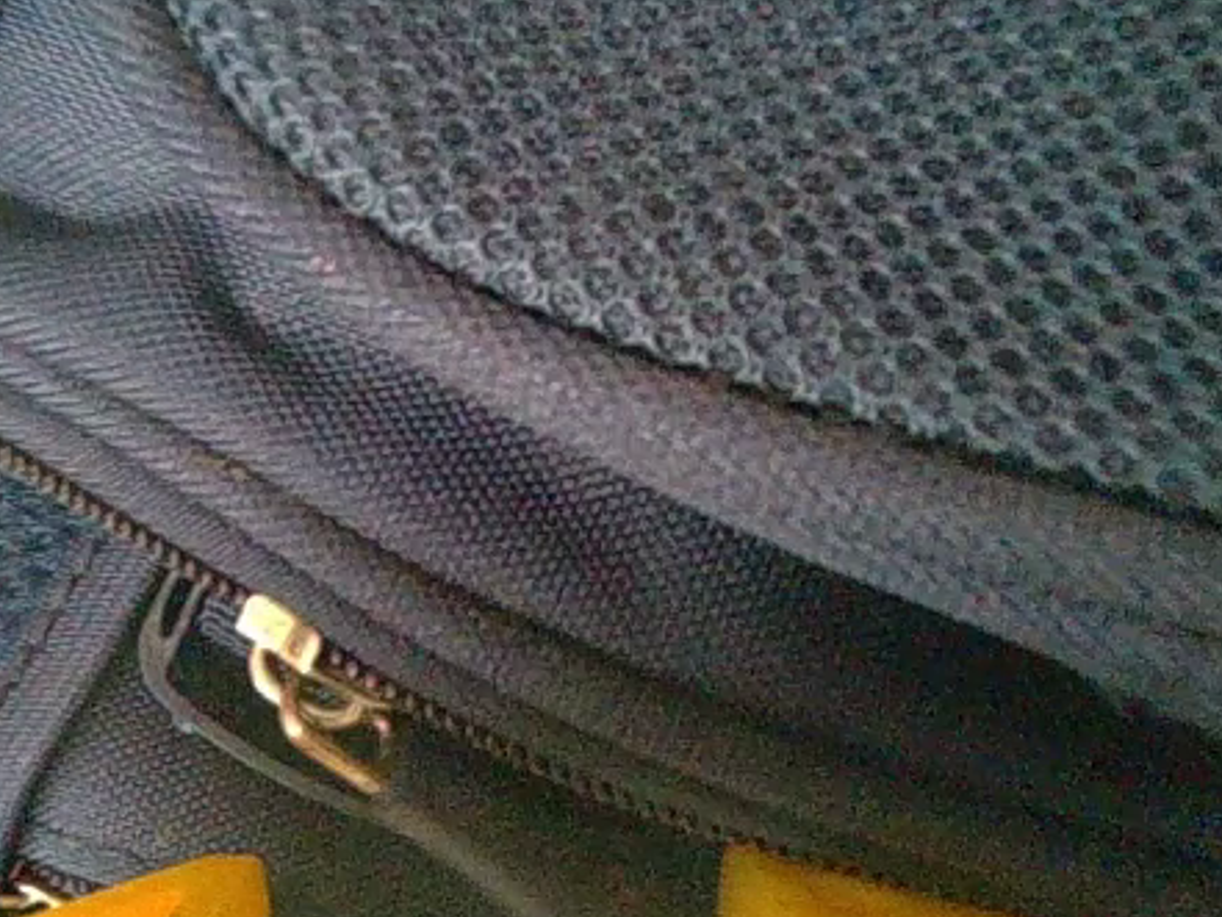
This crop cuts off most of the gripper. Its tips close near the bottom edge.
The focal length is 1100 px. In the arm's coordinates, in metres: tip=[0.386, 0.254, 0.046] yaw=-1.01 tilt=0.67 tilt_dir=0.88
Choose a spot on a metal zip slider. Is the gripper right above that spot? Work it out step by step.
Metal zip slider: pixel (308, 682)
Going straight down, the gripper lands at: (491, 908)
Error right in the image ≈ -0.012 m
Error up in the image ≈ 0.020 m
Image right, in the arm's axes = (cos(yaw), sin(yaw)) = (cos(-1.01), sin(-1.01)) = (0.532, -0.847)
Image up, in the arm's axes = (-sin(yaw), cos(yaw)) = (0.847, 0.532)
Move = error right · image right + error up · image up = -0.012 · (0.532, -0.847) + 0.020 · (0.847, 0.532) = (0.011, 0.021) m
New position = tip + move = (0.386, 0.254) + (0.011, 0.021) = (0.397, 0.275) m
Distance to move = √(0.011² + 0.021²) = 0.024 m
Lined up (within 0.02 m)? 0.024 ≥ 0.02, so no
